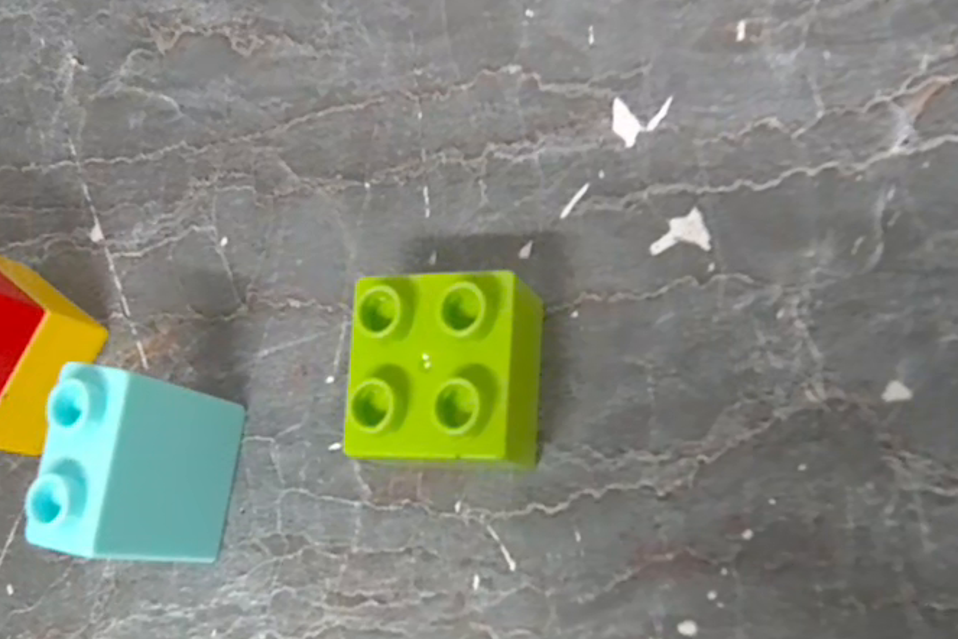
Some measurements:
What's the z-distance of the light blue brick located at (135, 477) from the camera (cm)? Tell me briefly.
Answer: The camera is separated from the light blue brick located at (135, 477) by 18.0 centimeters.
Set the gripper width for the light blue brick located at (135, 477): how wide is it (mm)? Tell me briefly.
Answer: Measured across, the light blue brick located at (135, 477) comes to 37 millimeters.
